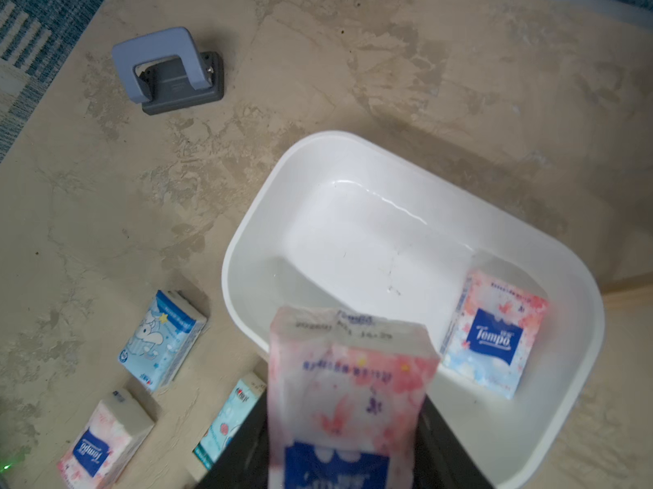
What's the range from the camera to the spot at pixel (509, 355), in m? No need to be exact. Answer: 0.19 m
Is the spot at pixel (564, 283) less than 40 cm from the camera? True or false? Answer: true
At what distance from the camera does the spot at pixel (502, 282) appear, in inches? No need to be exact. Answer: 8 in
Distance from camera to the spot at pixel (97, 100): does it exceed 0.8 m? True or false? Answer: false
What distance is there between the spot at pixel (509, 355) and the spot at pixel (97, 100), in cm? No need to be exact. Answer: 54 cm
